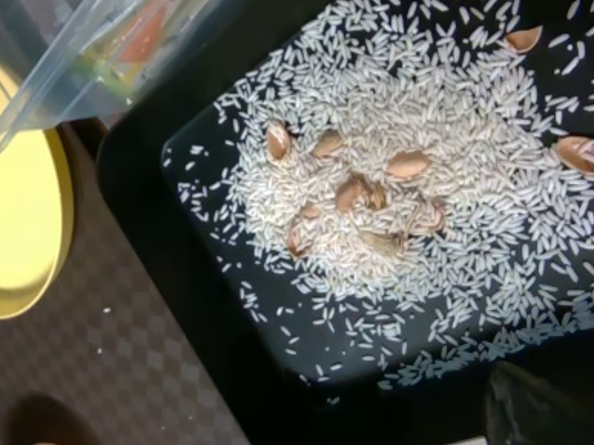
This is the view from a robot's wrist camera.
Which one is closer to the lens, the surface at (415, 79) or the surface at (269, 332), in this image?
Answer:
the surface at (415, 79)
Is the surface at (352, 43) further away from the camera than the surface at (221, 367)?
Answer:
no
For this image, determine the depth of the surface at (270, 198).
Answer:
0.245 m
